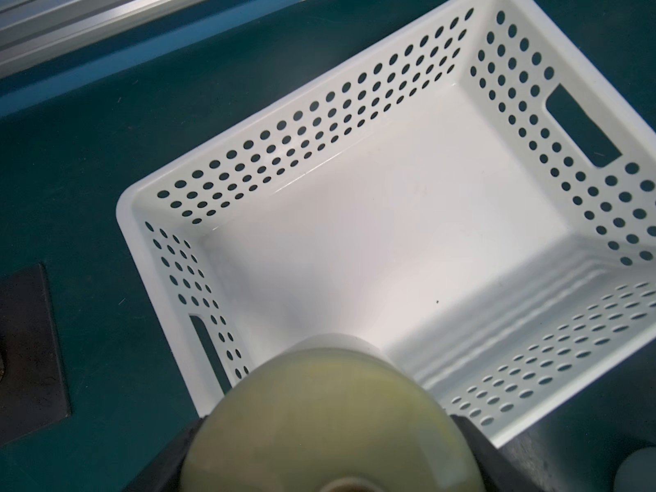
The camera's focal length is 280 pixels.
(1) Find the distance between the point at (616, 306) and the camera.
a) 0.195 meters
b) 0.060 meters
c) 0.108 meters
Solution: a) 0.195 meters
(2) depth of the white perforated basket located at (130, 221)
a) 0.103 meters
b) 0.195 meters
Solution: b) 0.195 meters
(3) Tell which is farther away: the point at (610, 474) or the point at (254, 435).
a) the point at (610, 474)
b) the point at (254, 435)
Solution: a) the point at (610, 474)
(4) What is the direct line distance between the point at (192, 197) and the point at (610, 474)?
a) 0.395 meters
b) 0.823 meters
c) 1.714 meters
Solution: a) 0.395 meters
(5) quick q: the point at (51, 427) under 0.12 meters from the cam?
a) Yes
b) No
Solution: b) No
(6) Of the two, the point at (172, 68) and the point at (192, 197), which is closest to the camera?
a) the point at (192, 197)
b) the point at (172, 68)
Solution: a) the point at (192, 197)
